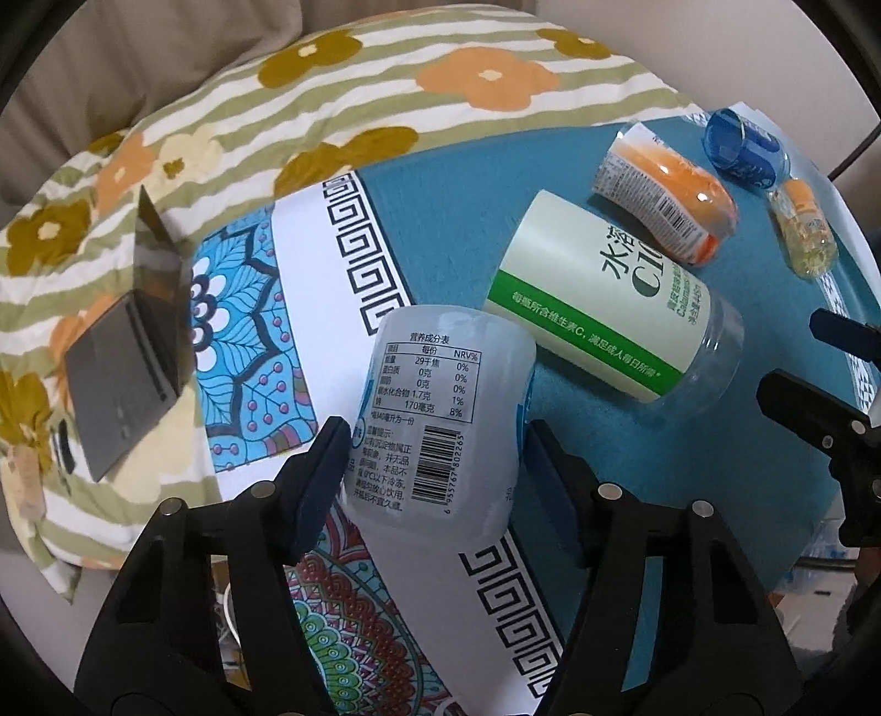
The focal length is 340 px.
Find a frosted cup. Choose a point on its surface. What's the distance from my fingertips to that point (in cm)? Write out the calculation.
Where the fingertips would meet: at (438, 427), depth ≈ 13.1 cm
Frosted cup: at (433, 468), depth ≈ 8.9 cm
Forward = object depth − fingertip depth = 8.9 − 13.1 = -4.2 cm
Right of the fingertips ≈ -0.1 cm
Down from the fingertips ≈ 0.1 cm
Distance = √(forward² + right² + down²) = √((-4.2)² + (-0.1)² + 0.1²) = 4.2 cm
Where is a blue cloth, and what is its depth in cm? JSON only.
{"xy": [451, 207], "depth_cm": 18.8}
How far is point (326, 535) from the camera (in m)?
0.132
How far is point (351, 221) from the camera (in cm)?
18.6
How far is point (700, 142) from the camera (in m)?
0.226
